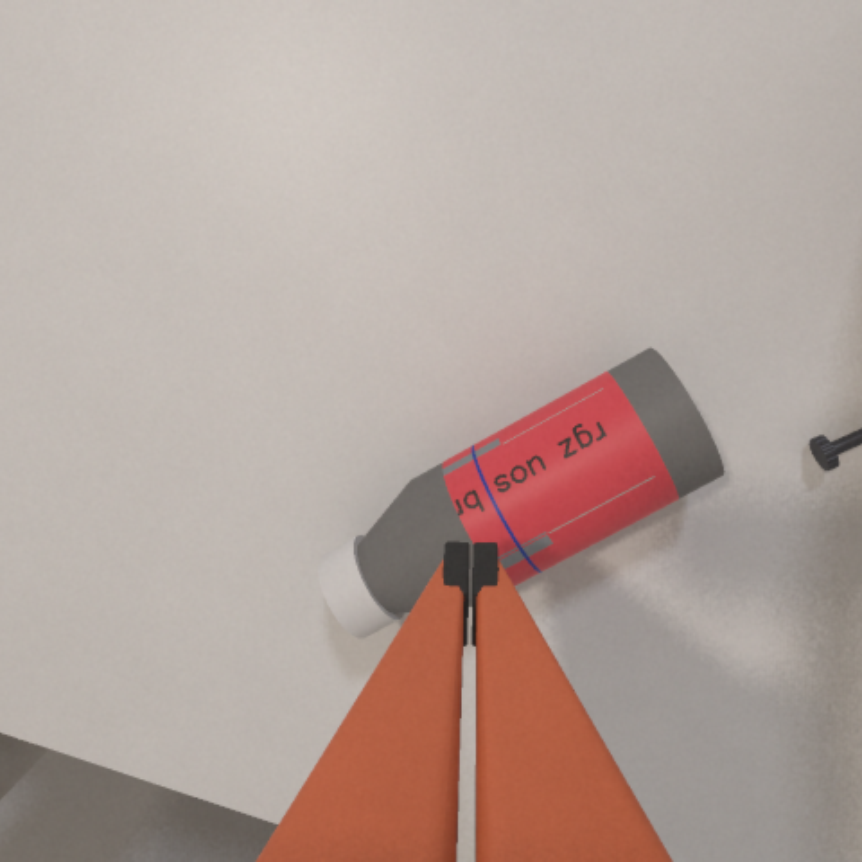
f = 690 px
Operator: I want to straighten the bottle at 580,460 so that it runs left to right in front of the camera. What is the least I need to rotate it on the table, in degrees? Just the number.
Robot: 31
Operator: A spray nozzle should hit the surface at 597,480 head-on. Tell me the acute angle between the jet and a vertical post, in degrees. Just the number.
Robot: 3
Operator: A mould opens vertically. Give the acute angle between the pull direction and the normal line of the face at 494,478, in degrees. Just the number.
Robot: 41
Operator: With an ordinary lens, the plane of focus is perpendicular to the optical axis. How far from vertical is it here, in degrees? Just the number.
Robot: 77
